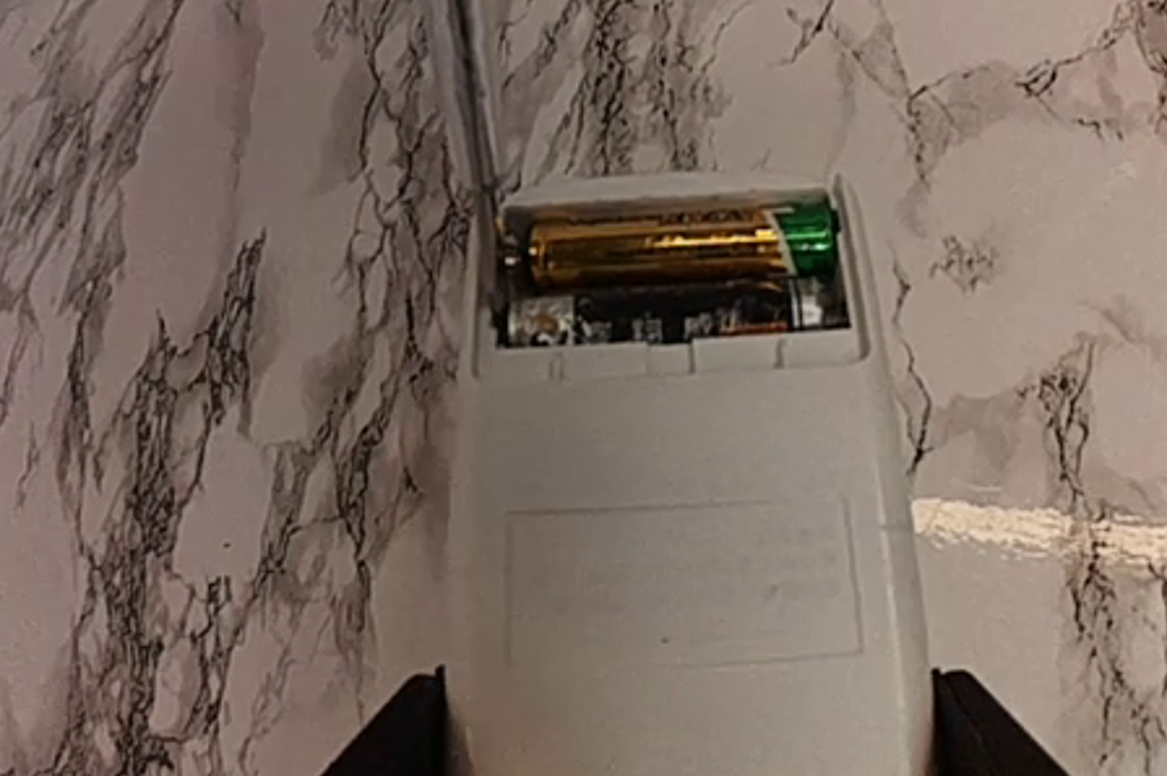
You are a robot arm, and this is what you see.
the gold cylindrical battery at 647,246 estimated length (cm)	4.1
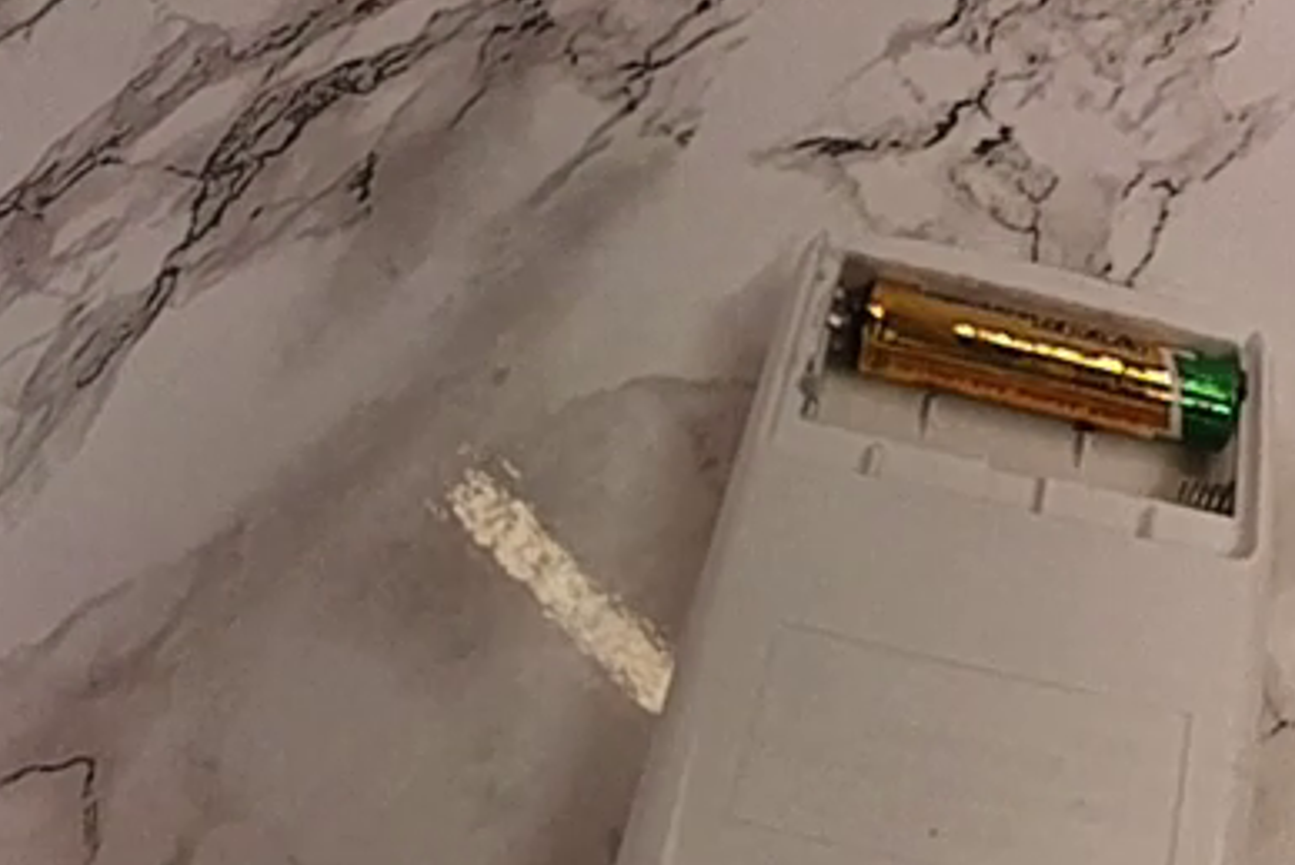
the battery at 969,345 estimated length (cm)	4.5
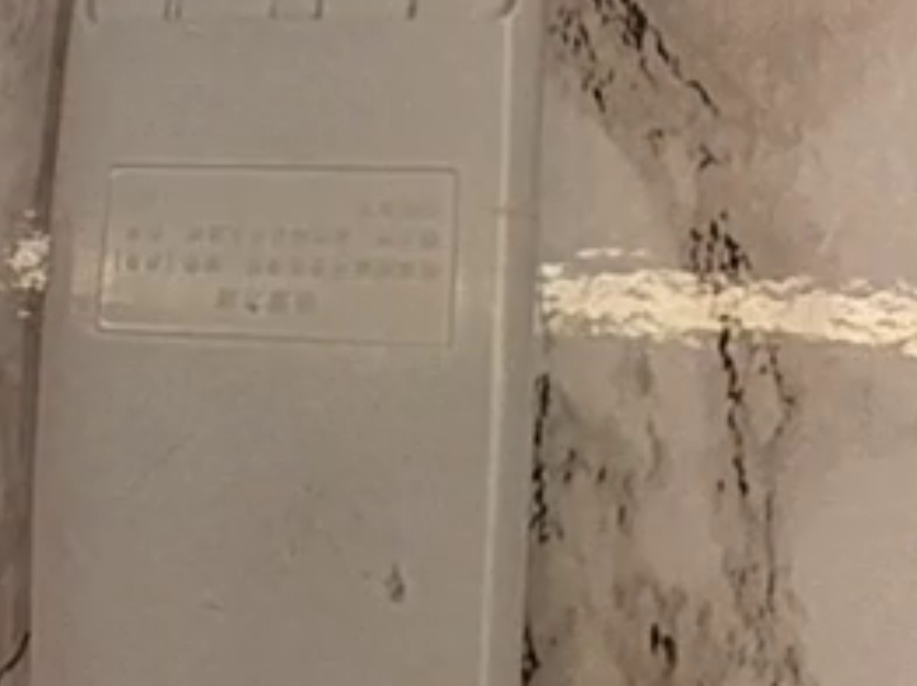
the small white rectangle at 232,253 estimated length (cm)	3.8
